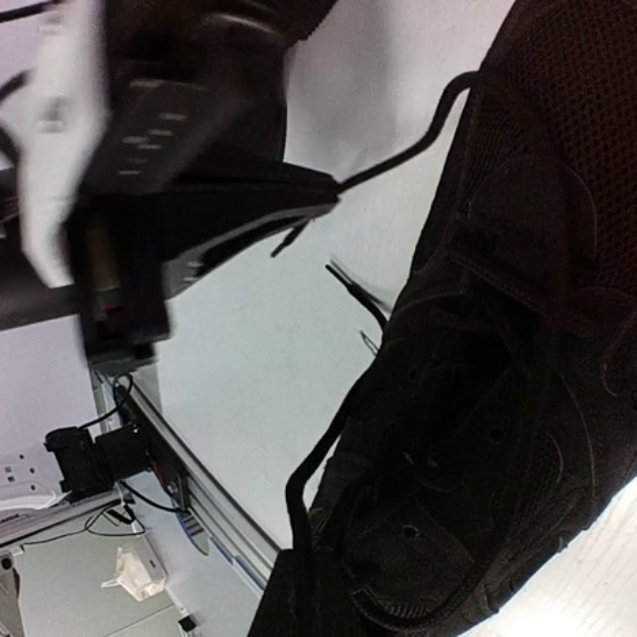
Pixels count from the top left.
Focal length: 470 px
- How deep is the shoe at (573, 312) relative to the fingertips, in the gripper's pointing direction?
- 1.6 cm
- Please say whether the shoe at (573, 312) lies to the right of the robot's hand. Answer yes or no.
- Yes
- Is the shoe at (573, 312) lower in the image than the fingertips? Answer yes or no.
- No
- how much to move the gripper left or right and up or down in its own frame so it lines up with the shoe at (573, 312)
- Right: 5.2 cm; up: 5.3 cm
